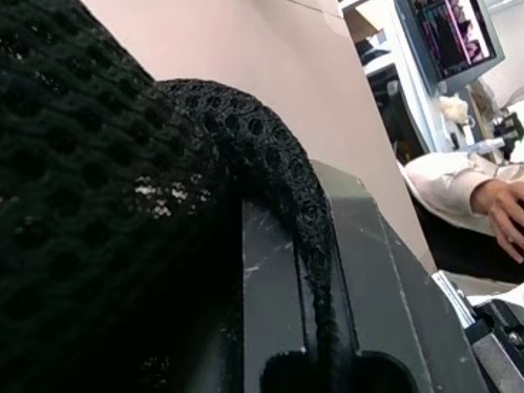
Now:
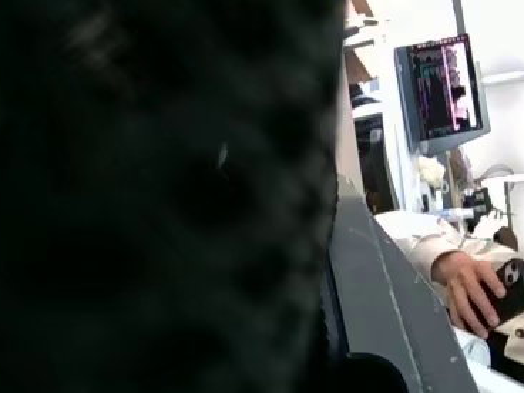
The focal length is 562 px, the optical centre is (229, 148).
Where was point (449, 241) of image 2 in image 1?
[482, 172]
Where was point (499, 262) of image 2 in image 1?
out of view
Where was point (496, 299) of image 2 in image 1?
out of view
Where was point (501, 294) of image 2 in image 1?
out of view
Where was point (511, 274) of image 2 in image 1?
out of view
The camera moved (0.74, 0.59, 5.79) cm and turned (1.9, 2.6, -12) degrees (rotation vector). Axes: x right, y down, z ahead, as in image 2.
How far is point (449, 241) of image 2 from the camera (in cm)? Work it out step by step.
In image 1: (482, 172)
Lens distortion: small
With the camera's turn undone = (482, 172) rotated by (-1.9, -2.6, 12) degrees = (441, 239)
Parallax in x = 441 − 449 = -8 px, too small to triangulate
Depth ≈ 98.3 cm
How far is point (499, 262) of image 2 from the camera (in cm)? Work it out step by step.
In image 1: out of view, so can't triangulate
Depth ≈ 84.6 cm
